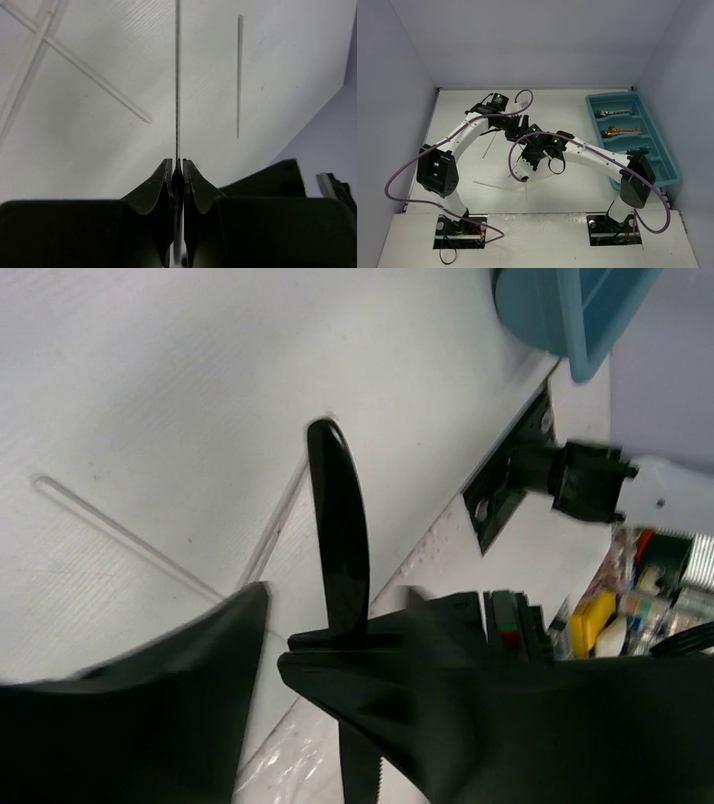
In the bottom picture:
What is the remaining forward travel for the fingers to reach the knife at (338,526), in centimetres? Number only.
0.6
